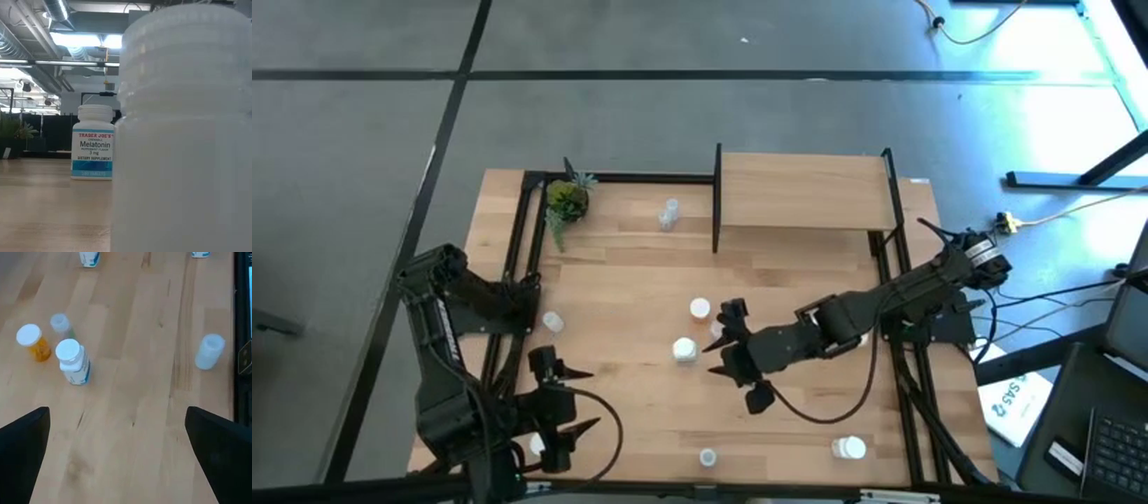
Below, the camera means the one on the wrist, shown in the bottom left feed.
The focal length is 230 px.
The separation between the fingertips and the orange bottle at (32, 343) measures 0.325 metres.
